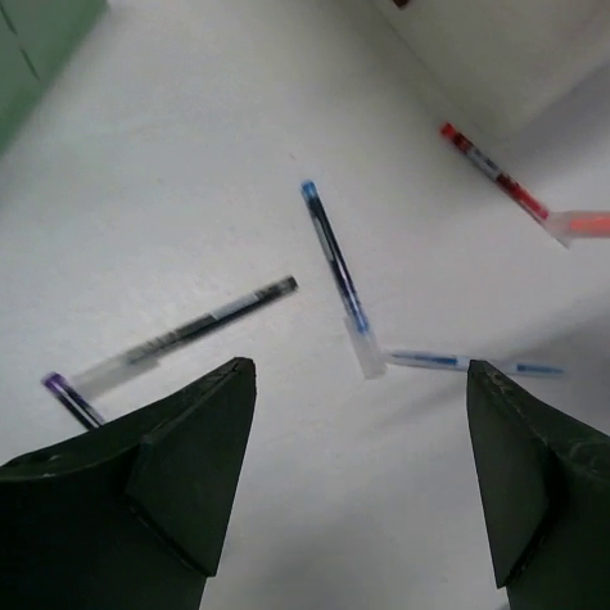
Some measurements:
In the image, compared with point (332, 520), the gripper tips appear higher.
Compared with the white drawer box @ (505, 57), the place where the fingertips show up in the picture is lower.
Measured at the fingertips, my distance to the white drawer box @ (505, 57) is 30.4 centimetres.
